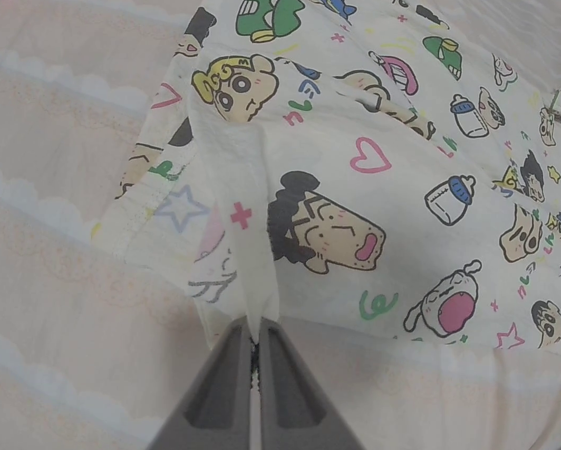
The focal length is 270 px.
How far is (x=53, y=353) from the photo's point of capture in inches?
3.90

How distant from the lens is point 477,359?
5.76 inches

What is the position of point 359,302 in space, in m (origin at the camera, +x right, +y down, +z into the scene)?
(0.037, 0.037, 0.128)

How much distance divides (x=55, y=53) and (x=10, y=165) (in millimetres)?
86

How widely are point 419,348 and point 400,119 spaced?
0.402 feet

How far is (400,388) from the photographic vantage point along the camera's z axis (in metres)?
0.14

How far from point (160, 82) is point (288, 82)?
78 mm

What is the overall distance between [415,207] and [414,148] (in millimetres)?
31

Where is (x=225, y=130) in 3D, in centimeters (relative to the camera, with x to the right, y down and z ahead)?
(-2.5, -4.3, 11.8)

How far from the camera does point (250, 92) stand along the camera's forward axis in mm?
124

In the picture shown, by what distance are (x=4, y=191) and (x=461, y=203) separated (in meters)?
0.25

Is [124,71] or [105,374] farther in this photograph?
[124,71]

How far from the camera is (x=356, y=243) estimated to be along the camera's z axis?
0.13 metres

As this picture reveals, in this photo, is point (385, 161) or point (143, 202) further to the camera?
point (385, 161)

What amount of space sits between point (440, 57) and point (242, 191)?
0.741 ft

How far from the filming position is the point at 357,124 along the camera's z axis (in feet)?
0.42

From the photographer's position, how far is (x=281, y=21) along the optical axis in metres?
0.15

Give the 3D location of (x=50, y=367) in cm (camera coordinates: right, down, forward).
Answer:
(-10.5, 7.3, 9.7)

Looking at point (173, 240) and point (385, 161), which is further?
point (385, 161)

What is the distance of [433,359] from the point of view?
140 millimetres

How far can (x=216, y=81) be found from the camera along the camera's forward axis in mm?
119
